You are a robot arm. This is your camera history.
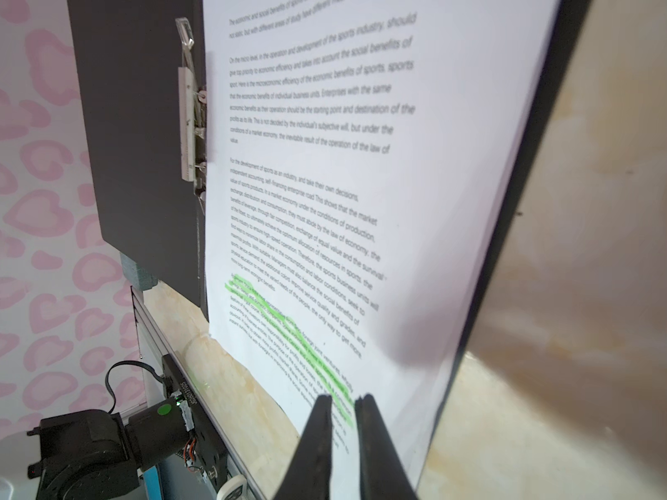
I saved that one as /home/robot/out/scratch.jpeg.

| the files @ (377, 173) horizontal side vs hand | Right. |
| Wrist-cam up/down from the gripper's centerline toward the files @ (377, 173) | Up. |
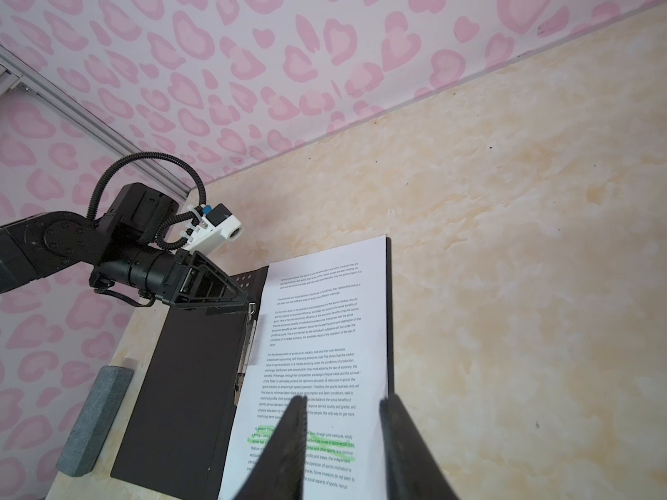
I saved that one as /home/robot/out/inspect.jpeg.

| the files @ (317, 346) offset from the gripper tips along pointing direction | 21 centimeters. |
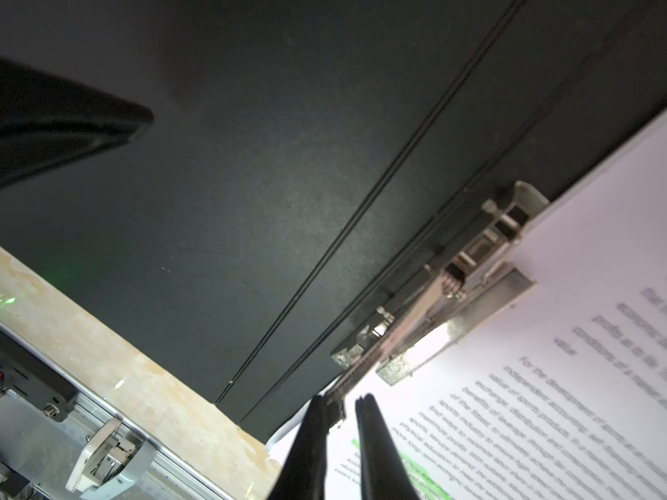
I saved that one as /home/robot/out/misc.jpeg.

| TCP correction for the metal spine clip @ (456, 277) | 4 centimeters right, then 4 centimeters up. |
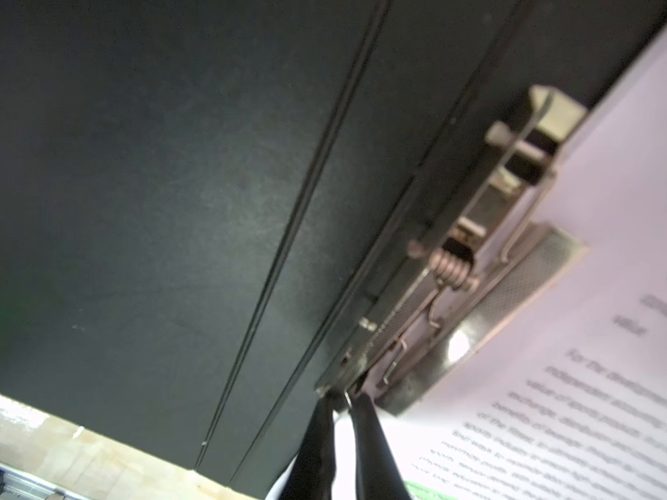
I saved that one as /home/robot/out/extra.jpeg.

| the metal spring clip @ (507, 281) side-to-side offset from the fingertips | 4 centimeters right. |
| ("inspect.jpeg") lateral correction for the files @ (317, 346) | Left. |
